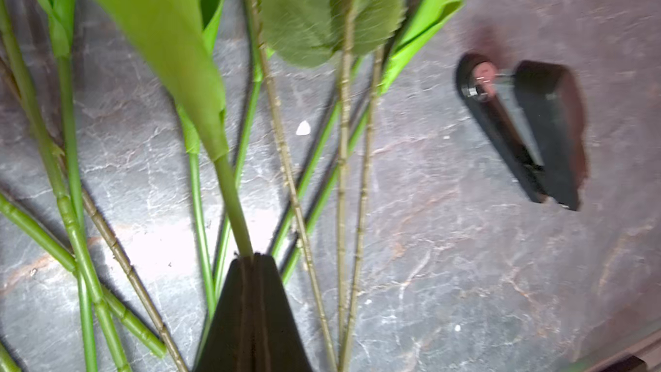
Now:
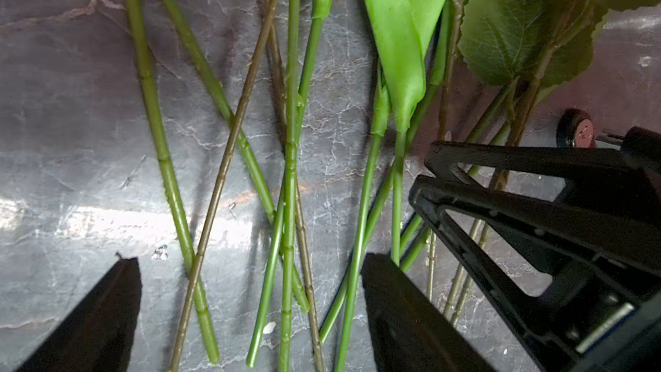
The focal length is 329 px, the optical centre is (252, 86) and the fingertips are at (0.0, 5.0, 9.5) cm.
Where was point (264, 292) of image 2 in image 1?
[88, 354]
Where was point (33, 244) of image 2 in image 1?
out of view
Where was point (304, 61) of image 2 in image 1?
[59, 106]
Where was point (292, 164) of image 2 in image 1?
[69, 217]
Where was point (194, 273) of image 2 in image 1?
out of view
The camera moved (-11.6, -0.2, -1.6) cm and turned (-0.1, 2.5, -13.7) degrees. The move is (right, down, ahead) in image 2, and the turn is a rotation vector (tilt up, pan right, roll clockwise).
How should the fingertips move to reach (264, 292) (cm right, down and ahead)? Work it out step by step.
Same point in image 1: (88, 354)
Lens distortion: small
With the camera's turn undone = (88, 354) rotated by (0.1, -2.5, 13.7) degrees = (9, 311)
Parallax in x = 9 - 264 = -255 px
Pixels from centre = 9 - 252 = -243 px
Depth = (focal length * move right - pixels from centre * move ahead) / parallax = (329 * (-11.6) - (-243) * (-1.6)) / (-255) = (-3816.4 - 388.8) / (-255) = -4205.2 / (-255) = 16.5 cm
Right of the camera ~ 0.6 cm
Down from the camera ~ 9.7 cm
From the fingertips = (right, down, depth) - fingertips = (0.6, 9.7, 16.5) - (0.0, 5.0, 9.5) = (0.6, 4.7, 7.0) cm
Would the fingertips close on that exact spot? no
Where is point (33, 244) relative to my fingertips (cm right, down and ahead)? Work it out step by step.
Same point in image 1: out of view, so can't triangulate
Depth ~ 13.2 cm
Right of the camera ~ -8.8 cm
Down from the camera ~ 6.0 cm
From the fingertips = (right, down, depth) - fingertips = (-8.8, 6.0, 13.2) - (0.0, 5.0, 9.5) = (-8.8, 1.0, 3.7) cm
Would the fingertips close on that exact spot? no
